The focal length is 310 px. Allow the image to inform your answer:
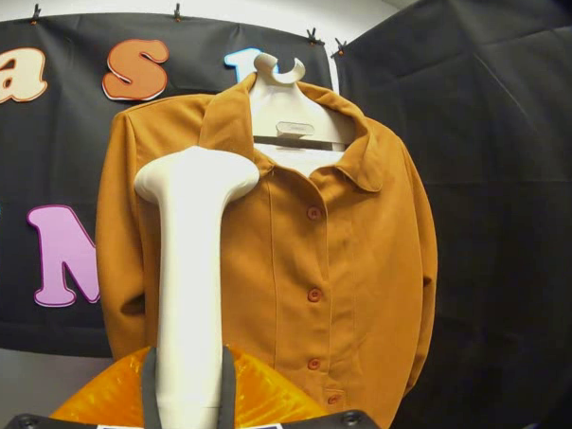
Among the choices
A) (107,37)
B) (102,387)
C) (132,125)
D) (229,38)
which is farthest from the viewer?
(229,38)

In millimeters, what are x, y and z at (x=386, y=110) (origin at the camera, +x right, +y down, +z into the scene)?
(373, -399, 986)

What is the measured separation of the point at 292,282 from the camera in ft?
1.007

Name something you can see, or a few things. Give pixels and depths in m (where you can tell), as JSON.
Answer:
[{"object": "steamer", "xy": [189, 279], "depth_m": 0.131}, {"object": "shirt", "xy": [328, 260], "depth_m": 0.327}, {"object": "hanger", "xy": [284, 115]}]

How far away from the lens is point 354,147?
0.355 meters

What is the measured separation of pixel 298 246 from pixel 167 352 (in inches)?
8.47

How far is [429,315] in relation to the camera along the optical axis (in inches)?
16.27

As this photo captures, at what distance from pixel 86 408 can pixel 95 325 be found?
0.774 metres

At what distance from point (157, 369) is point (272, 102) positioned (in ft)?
1.120

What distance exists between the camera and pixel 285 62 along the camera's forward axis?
104.9 centimetres

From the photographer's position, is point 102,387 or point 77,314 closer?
point 102,387

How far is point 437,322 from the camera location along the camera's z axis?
0.732 m

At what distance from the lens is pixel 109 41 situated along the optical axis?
0.709m

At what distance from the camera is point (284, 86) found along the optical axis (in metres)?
0.371

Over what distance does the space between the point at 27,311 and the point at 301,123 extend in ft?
2.653

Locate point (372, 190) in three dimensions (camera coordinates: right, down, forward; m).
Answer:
(0.106, -0.032, 0.365)

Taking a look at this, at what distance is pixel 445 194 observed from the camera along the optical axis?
0.780m

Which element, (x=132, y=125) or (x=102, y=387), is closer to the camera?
(x=102, y=387)
